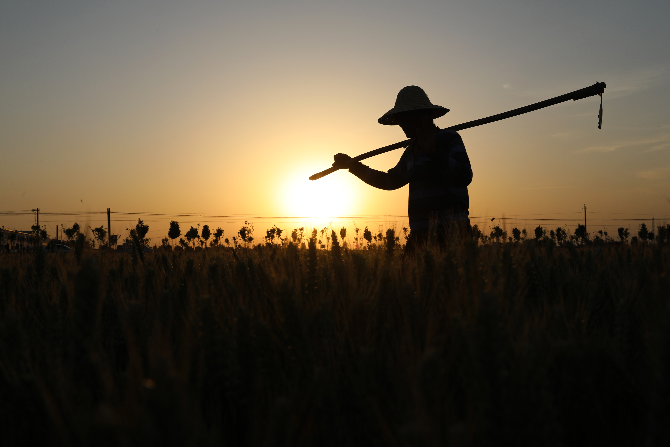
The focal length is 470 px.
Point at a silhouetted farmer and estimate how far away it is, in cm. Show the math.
Position in the image: (425, 168)
Opposite edges: (400, 90), (442, 239)
Size in the image = √((442 - 400)² + (239 - 90)²) = 155 px
True size ≈ 86.1 cm
Distance from the camera = focal length · true size / size in the image = 470 · 86.1 / 155 = 261.1 cm
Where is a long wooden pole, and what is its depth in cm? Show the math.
Position in the image: (484, 121)
Opposite edges: (309, 177), (605, 86)
Size in the image = √((605 - 309)² + (177 - 86)²) = 310 px
True size ≈ 165.8 cm
Distance from the camera = focal length · true size / size in the image = 470 · 165.8 / 310 = 251.4 cm
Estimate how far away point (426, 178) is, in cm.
265.0
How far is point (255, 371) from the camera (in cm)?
96.9
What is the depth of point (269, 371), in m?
0.978
